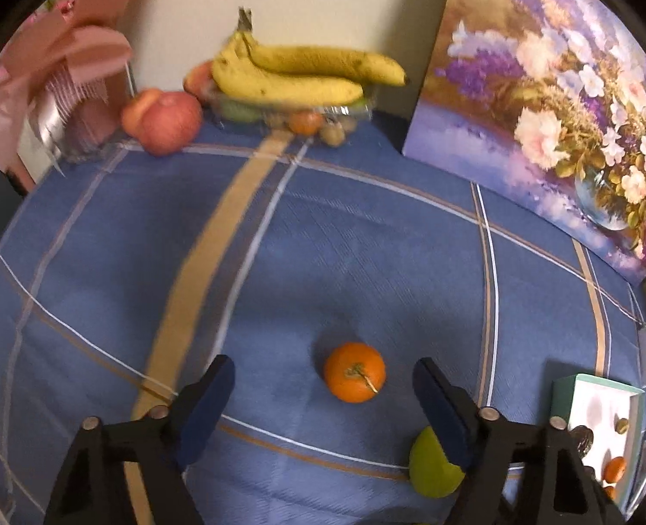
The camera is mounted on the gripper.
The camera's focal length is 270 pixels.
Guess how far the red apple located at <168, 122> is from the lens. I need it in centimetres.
Approximately 21.2 cm.
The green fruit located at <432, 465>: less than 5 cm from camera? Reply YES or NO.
NO
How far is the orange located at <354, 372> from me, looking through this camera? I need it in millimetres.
Approximately 134 mm.
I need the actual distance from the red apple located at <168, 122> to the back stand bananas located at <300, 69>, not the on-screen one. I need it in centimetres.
Best guess: 14.7 cm.
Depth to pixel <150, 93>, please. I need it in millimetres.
224 mm.
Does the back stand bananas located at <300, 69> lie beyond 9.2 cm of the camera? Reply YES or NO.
YES
